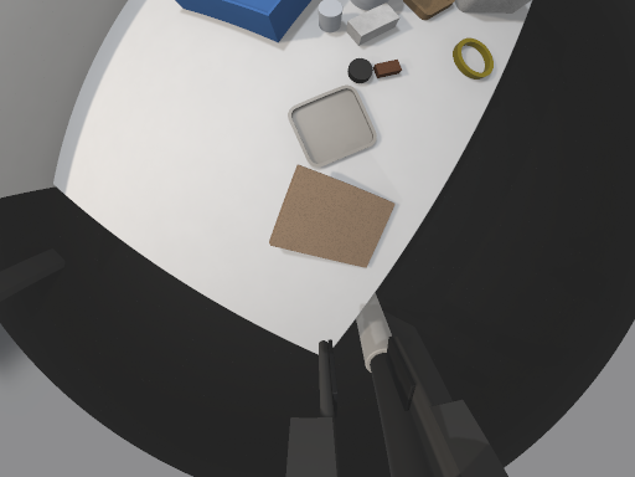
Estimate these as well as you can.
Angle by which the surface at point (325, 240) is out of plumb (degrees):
68
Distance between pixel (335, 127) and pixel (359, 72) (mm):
120
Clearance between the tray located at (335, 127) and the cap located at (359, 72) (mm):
15
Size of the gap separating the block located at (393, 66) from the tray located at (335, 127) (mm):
55
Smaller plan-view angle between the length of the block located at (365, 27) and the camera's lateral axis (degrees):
35
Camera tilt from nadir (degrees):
15
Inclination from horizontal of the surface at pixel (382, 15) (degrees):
0
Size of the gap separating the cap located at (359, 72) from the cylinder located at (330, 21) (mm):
84
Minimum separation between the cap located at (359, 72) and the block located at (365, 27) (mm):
39
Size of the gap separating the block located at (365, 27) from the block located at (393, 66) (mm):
58
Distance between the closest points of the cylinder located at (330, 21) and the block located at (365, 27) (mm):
15
